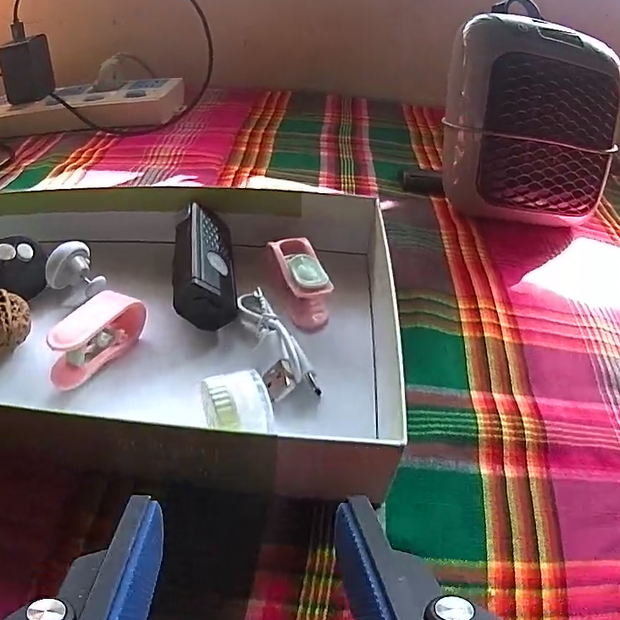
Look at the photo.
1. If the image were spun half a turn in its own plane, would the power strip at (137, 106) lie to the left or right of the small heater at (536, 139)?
right
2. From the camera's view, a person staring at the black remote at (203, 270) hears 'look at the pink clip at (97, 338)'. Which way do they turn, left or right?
left
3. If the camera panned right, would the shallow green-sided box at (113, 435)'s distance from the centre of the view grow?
yes
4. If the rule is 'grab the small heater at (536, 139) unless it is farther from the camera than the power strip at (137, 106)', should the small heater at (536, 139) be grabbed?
yes
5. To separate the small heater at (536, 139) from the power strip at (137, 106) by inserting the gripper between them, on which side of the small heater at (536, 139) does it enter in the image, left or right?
left
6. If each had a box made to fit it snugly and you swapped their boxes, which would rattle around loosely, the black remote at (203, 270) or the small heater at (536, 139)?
the black remote
